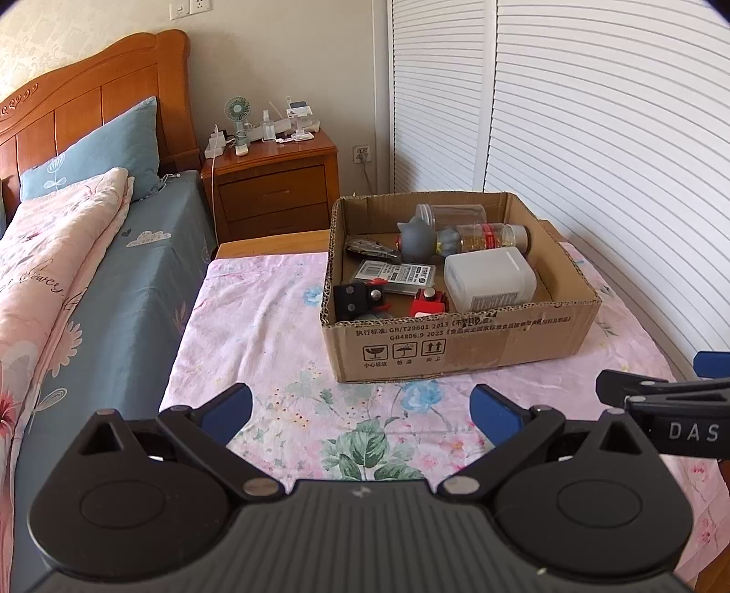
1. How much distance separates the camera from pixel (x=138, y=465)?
approximately 5.7 cm
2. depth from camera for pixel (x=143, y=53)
approximately 80.1 cm
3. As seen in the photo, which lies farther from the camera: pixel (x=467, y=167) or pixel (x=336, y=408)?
pixel (x=467, y=167)
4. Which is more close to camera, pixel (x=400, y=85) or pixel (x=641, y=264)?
pixel (x=641, y=264)
